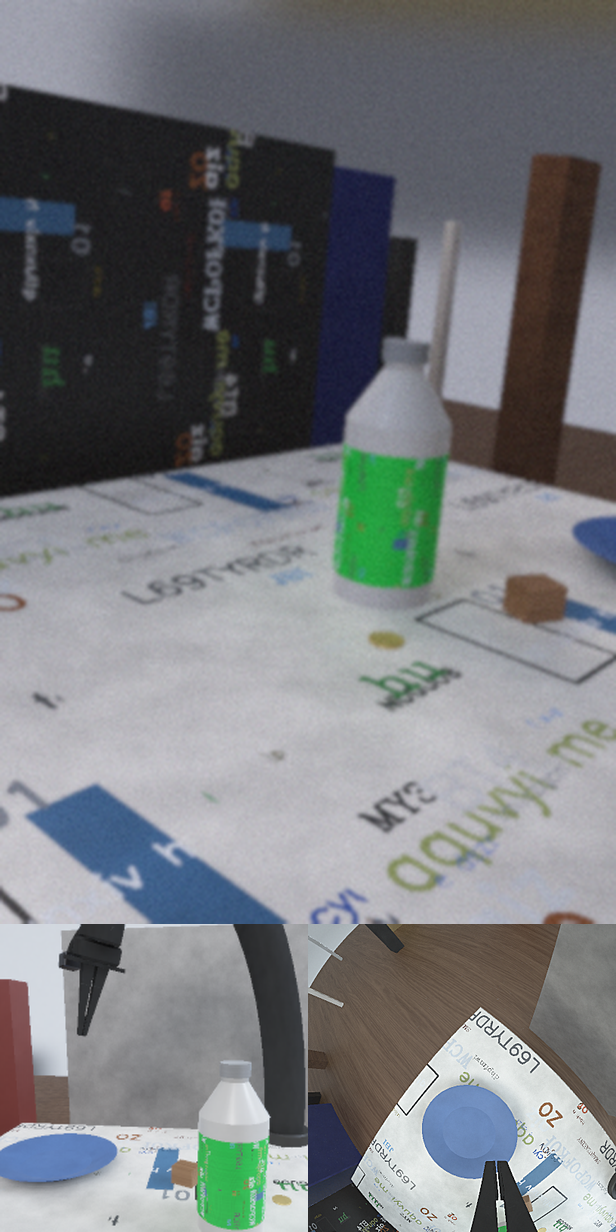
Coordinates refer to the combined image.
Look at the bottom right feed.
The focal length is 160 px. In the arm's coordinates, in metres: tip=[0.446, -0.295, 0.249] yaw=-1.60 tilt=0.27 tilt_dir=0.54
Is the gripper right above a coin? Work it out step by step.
Coin: pixel (542, 1230)
Where the gripper would land: (502, 1118)
Gap right in the picture ≈ 0.116 m
Gap up in the picture ≈ -0.289 m
Picture right, in the arm's axes = (cos(yaw), sin(yaw)) = (cos(-1.60), sin(-1.60)) = (-0.029, -1.000)
Picture up, in the arm's axes = (-sin(yaw), cos(yaw)) = (1.000, -0.029)
Move = gap right × picture right + gap up × picture up = 0.116 × (-0.029, -1.000) + (-0.289) × (1.000, -0.029) = (-0.292, -0.108) m
Goal = tip + move = (0.446, -0.295) + (-0.292, -0.108) = (0.154, -0.403) m
Distance to move = √((-0.292)² + (-0.108)²) = 0.311 m
Lined up (within 0.02 m)? 0.311 ≥ 0.02, so no
